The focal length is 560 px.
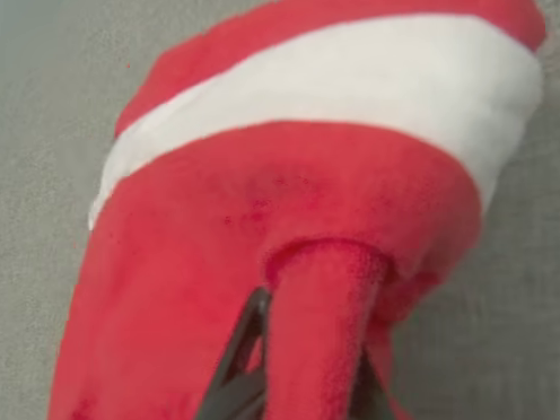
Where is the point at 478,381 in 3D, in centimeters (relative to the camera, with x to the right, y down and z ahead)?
(4.4, 3.8, 12.2)

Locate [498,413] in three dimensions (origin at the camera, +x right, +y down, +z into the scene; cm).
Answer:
(4.7, 4.4, 11.7)

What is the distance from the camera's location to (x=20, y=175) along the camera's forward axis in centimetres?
31.1

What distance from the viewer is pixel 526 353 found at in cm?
11.7

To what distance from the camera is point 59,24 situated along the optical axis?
356mm

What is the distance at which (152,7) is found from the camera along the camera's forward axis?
0.275 m

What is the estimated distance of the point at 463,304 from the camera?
5.06 inches

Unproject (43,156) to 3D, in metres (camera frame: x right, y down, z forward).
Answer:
(-0.127, -0.028, 0.298)

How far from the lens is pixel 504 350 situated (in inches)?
4.72

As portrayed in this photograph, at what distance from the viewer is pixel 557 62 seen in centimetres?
13.3

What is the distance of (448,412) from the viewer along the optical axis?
4.85 inches

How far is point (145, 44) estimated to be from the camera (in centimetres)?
26.5
